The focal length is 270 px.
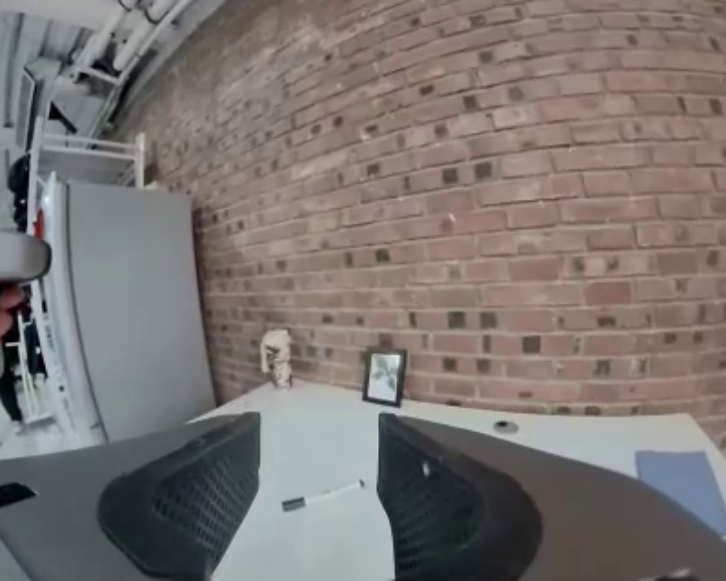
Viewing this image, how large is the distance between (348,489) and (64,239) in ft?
3.297

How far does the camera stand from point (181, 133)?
105.1 centimetres

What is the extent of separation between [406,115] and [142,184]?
1.385 meters

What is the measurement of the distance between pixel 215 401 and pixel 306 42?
154.3 centimetres

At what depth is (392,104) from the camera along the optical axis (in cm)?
65.1

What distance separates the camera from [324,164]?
759mm

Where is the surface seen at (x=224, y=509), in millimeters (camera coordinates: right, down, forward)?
(-47, 80, 76)

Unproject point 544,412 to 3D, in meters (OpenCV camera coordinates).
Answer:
(0.447, 0.291, 0.595)

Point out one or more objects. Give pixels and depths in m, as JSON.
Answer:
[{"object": "marker pen", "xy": [322, 496], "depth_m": 0.390}]

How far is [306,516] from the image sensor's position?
0.355 metres

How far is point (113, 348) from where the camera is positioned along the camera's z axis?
67.5 centimetres

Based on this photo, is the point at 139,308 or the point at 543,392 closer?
the point at 543,392

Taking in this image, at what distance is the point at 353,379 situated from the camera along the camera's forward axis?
81.3 centimetres

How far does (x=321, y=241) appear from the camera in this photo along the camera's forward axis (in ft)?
2.621

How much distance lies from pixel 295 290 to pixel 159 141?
1262 mm

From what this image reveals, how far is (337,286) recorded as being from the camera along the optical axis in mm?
796

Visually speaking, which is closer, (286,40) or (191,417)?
(286,40)

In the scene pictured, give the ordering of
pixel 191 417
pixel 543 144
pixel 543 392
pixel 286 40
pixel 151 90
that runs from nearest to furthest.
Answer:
pixel 543 144
pixel 543 392
pixel 286 40
pixel 191 417
pixel 151 90
